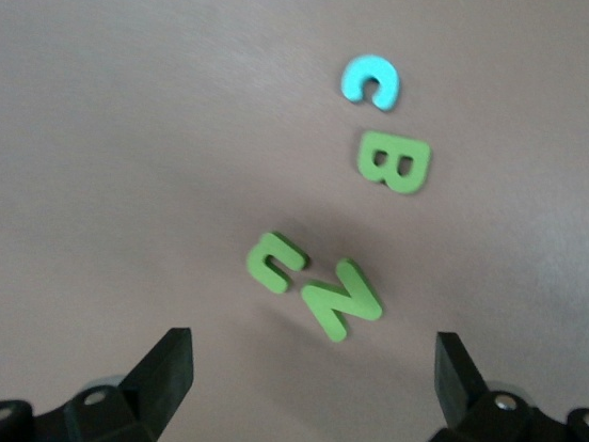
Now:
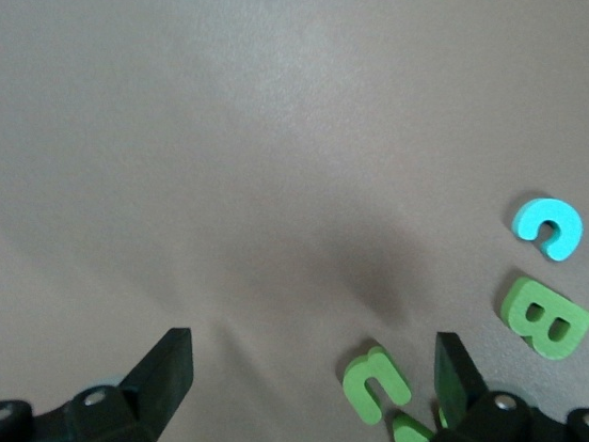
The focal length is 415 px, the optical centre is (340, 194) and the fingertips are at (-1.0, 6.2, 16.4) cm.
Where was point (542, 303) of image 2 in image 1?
[384, 147]
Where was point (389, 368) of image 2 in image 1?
[279, 243]
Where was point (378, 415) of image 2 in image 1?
[283, 284]
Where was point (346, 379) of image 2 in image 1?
[247, 262]
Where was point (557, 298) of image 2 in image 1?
[395, 139]
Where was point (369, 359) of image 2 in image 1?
[261, 240]
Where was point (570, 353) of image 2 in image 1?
[420, 183]
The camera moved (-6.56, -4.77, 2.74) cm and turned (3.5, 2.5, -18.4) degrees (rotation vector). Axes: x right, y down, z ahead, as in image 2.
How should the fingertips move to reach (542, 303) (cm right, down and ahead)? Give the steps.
In image 1: (384, 147)
Lens distortion: small
Corrected for the turn = (384, 147) rotated by (-3.5, -2.5, 18.4) degrees = (374, 186)
Shift in x = 374 − 542 = -168 px
Pixels from centre = 374 − 340 = 34 px
Depth = (focal length × move right − pixels from centre × move ahead) ÷ shift = (415 × (-6.56) − 34 × 2.74) ÷ (-168) = (-2722.4 − 93.16) ÷ (-168) = -2815.56 ÷ (-168) = 16.8 cm
Right of the camera = (x − centre x) × depth ÷ focal length = (542 − 340) × 16.8 ÷ 415 = 8.2 cm
Down from the camera = (y − centre y) × depth ÷ focal length = (303 − 194) × 16.8 ÷ 415 = 4.4 cm
From the fingertips = (right, down, depth) − fingertips = (8.2, 4.4, 16.8) − (-1.0, 6.2, 16.4) = (9.2, -1.8, 0.4) cm
Would closing now pinch that exact spot? no
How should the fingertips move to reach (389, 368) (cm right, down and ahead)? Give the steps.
In image 1: (279, 243)
Lens distortion: small
Corrected for the turn = (279, 243) rotated by (-3.5, -2.5, 18.4) degrees = (243, 244)
Shift in x = 243 − 389 = -146 px
Pixels from centre = 243 − 340 = -97 px
Depth = (focal length × move right − pixels from centre × move ahead) ÷ shift = (415 × (-6.56) − (-97) × 2.74) ÷ (-146) = (-2722.4 − (-265.78)) ÷ (-146) = -2456.62 ÷ (-146) = 16.8 cm
Right of the camera = (x − centre x) × depth ÷ focal length = (389 − 340) × 16.8 ÷ 415 = 2.0 cm
Down from the camera = (y − centre y) × depth ÷ focal length = (368 − 194) × 16.8 ÷ 415 = 7.0 cm
From the fingertips = (right, down, depth) − fingertips = (2.0, 7.0, 16.8) − (-1.0, 6.2, 16.4) = (3.0, 0.8, 0.4) cm
Would closing now pinch that exact spot? maybe
